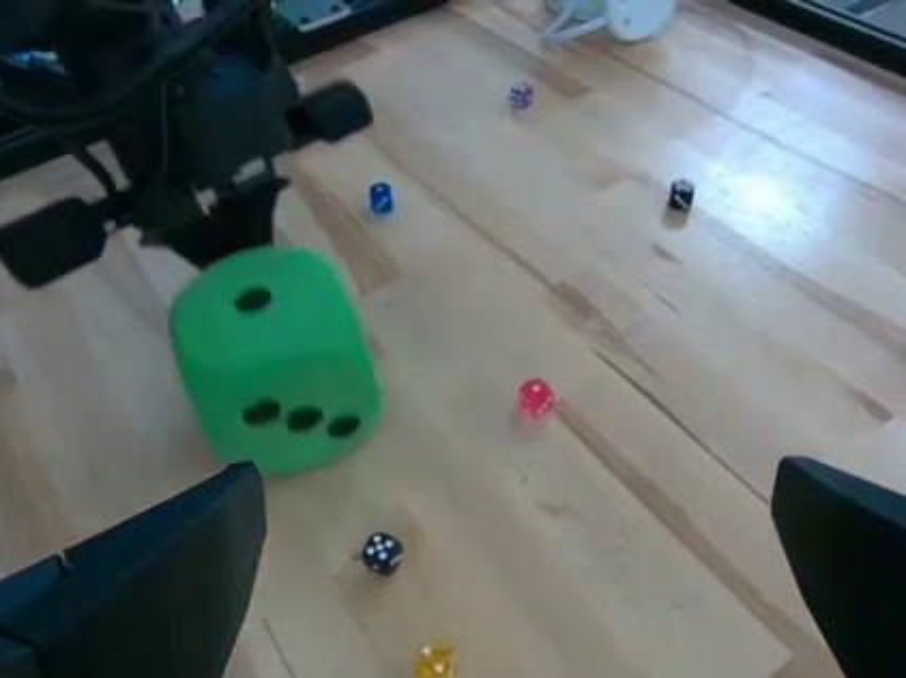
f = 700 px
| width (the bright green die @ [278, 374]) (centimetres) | 7.7 |
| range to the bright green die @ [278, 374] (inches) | 11.4 |
